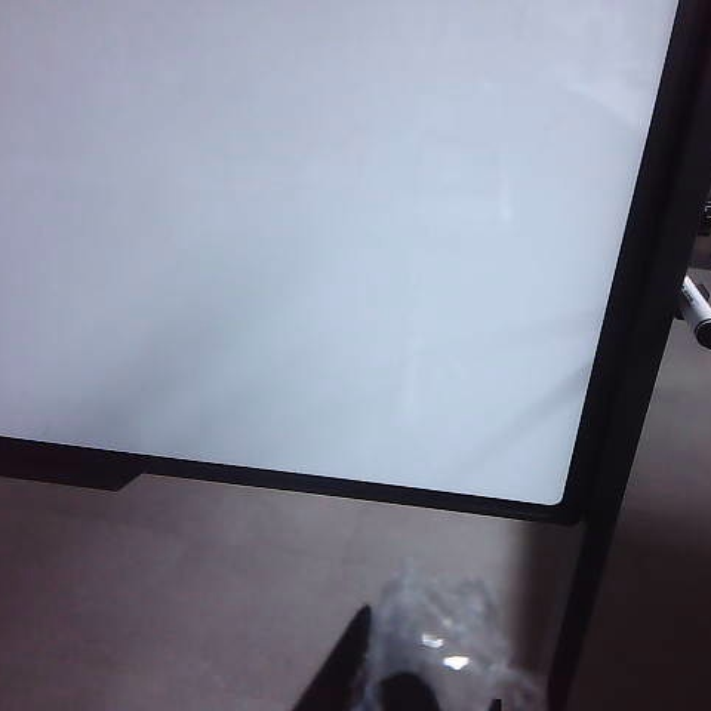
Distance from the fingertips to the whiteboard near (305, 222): 34 centimetres.
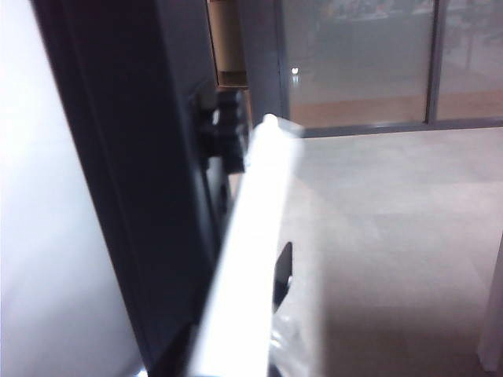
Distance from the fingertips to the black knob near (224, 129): 5 centimetres.
